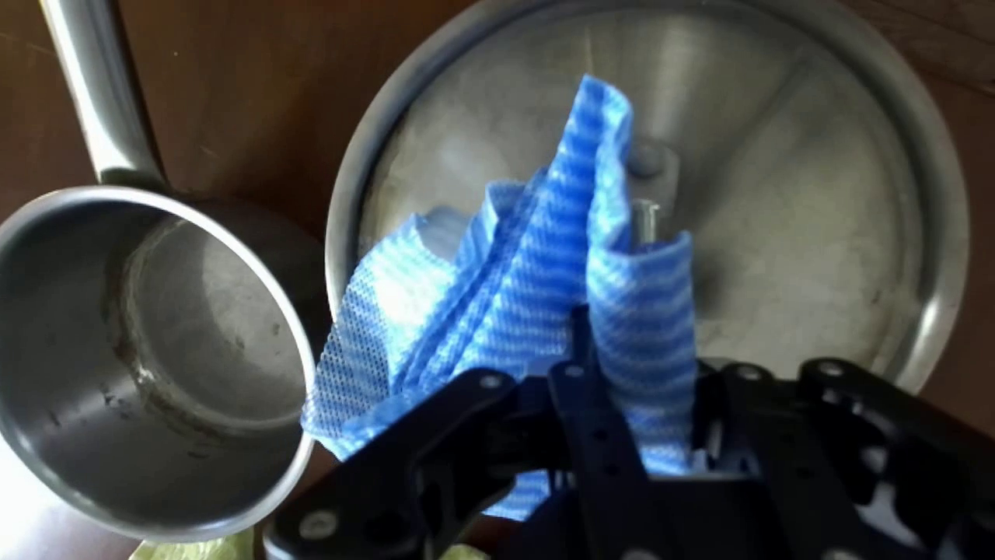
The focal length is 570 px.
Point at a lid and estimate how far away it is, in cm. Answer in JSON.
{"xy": [789, 123], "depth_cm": 18.3}
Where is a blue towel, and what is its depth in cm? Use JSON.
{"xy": [444, 316], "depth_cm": 17.3}
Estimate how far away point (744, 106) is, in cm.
18.4
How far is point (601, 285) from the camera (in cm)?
13.4
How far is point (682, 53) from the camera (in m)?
0.182
